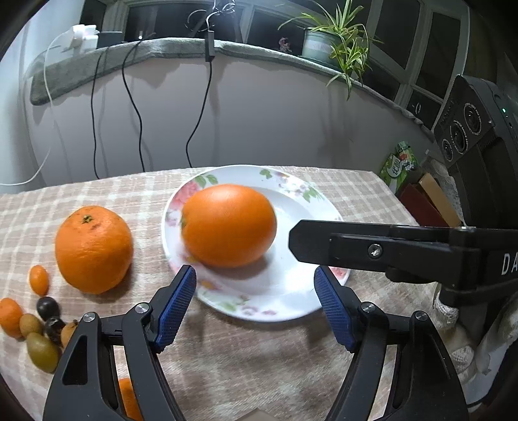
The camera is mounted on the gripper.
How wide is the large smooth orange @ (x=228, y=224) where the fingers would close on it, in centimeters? 7.1 cm
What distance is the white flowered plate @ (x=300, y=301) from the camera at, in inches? 5.4 in
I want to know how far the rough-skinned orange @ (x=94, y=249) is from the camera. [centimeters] 10.3 cm
